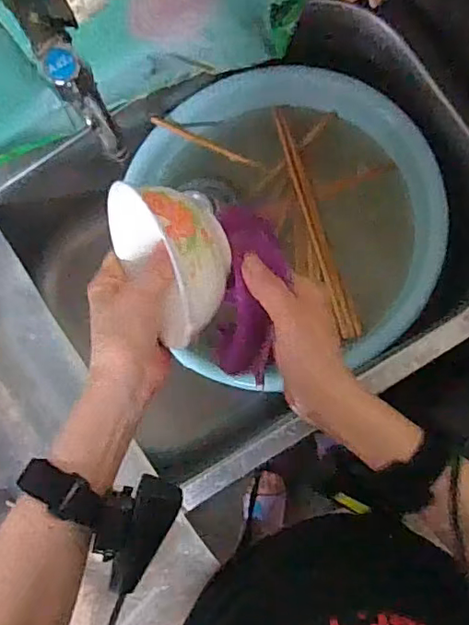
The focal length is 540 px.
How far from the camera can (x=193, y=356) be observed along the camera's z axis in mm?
569

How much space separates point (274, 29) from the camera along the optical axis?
1.787 ft

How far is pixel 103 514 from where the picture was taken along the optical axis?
0.34 m

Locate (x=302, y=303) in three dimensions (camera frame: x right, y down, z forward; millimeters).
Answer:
(44, -5, 353)

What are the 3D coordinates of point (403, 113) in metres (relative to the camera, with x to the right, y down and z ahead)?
(0.173, -0.203, 0.566)

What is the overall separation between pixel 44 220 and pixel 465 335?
48.4 cm

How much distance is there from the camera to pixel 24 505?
33.9 cm

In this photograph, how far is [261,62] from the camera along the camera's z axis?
0.57 metres

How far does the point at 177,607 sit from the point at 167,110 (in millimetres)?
509

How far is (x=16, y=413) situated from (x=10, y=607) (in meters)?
0.24

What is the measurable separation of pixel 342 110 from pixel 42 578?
1.722 feet

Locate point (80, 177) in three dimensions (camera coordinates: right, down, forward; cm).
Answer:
(-18.7, -16.4, 66.9)

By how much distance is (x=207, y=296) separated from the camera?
0.34 metres

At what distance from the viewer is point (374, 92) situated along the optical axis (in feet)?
1.88

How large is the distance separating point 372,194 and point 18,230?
405 millimetres

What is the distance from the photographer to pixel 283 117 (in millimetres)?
616

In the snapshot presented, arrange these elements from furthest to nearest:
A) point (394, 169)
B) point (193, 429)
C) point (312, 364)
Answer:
point (193, 429) > point (394, 169) > point (312, 364)

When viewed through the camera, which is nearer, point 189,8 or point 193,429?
point 189,8

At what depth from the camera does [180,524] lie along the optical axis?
1.639 ft

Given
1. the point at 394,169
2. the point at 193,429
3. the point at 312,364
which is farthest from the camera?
the point at 193,429

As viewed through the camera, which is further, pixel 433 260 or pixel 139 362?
pixel 433 260

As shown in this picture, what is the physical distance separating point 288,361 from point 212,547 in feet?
0.80

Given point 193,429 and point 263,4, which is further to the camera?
point 193,429
